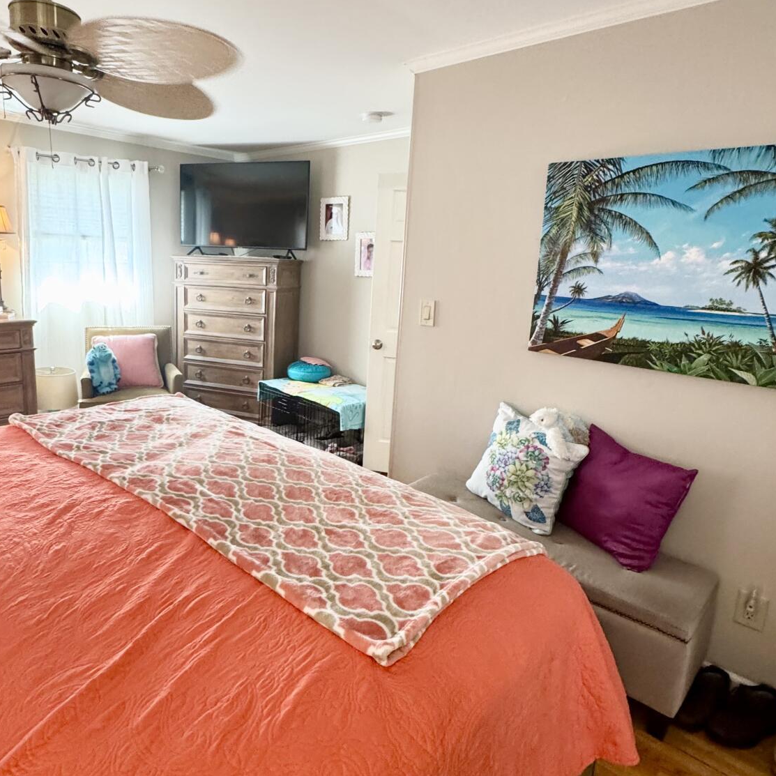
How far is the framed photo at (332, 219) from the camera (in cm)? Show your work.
Endpoints: (335, 196), (334, 241)
Actual span ≈ 37.2 cm
Span in pixels = √((335 − 334)² + (241 − 196)²) = 45 px
Focal length ≈ 560 px
Depth = focal length × actual span ÷ span in pixels = 560 × 37.2 ÷ 45 = 462.9 cm
